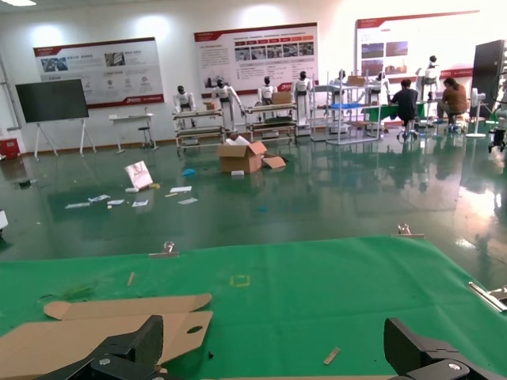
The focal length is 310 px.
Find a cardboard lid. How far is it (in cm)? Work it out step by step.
Pixel: (60, 310)
Edge pixels: (44, 312), (207, 303)
Span in pixels = sqrt((207 - 44)^2 + (312 - 303)^2) = 163 px
Real span ≈ 30.1 cm
Depth = focal length * real span / span in pixels = 310 * 30.1 / 163 = 57.2 cm
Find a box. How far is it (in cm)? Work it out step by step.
Pixel: (236, 157)
Edge pixels: (220, 160), (261, 156)
Span in pixels = sqrt((261 - 220)^2 + (160 - 156)^2) = 41 px
Real span ≈ 60.1 cm
Depth = focal length * real span / span in pixels = 310 * 60.1 / 41 = 454.4 cm
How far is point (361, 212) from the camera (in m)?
2.975
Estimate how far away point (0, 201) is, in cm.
412.0
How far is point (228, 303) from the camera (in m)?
0.564
